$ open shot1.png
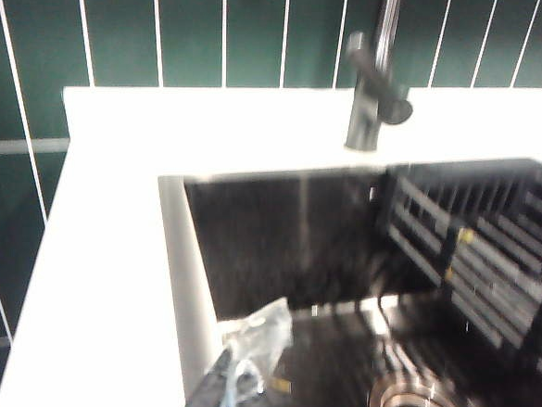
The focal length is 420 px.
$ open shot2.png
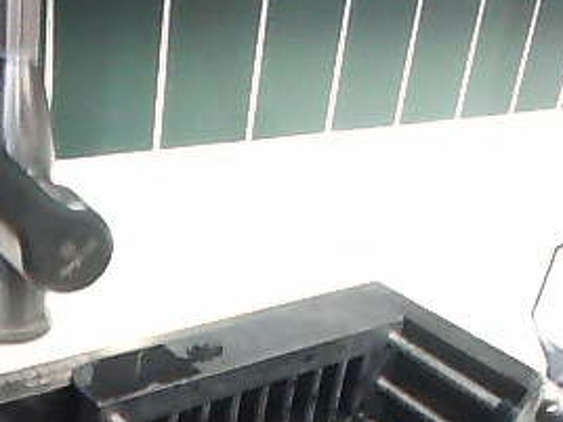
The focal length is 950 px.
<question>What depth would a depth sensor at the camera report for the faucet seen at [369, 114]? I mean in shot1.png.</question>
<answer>498 mm</answer>
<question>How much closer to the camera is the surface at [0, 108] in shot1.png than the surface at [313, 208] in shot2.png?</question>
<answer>239 mm</answer>
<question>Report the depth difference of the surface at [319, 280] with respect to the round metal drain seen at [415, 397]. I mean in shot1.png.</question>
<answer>78 mm</answer>
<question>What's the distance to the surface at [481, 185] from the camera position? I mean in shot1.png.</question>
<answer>506 mm</answer>
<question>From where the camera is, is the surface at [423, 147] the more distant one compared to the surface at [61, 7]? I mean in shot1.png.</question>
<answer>yes</answer>
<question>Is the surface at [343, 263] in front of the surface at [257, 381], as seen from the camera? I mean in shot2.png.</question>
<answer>no</answer>
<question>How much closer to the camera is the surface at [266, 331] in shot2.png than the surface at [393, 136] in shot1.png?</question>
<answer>81 mm</answer>
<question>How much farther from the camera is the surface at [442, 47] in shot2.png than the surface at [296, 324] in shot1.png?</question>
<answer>230 mm</answer>
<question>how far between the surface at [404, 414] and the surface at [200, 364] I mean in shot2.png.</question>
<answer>145 mm</answer>
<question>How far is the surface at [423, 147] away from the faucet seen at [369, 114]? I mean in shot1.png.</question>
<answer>120 mm</answer>
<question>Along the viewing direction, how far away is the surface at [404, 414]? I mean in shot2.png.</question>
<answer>557 mm</answer>
